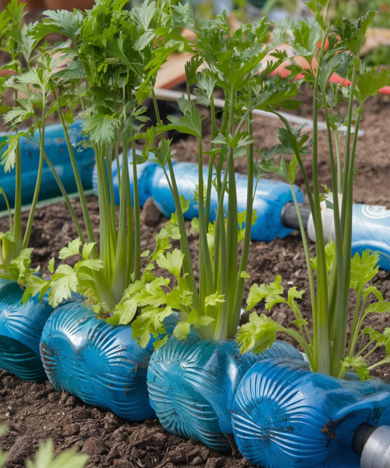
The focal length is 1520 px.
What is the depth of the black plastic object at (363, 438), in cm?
132.6
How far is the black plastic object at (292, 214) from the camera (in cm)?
177.5
